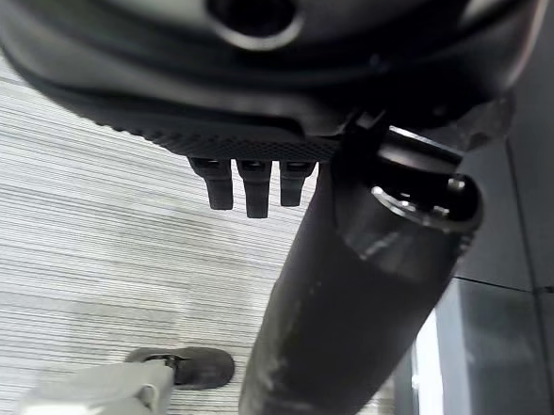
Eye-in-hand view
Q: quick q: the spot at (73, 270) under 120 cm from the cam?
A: yes
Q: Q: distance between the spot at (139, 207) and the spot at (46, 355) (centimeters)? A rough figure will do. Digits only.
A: 29
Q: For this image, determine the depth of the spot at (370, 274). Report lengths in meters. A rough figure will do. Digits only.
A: 0.06
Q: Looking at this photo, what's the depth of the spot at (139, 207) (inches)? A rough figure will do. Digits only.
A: 24
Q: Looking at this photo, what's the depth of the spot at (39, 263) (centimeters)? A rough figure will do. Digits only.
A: 54
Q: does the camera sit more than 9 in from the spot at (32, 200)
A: yes
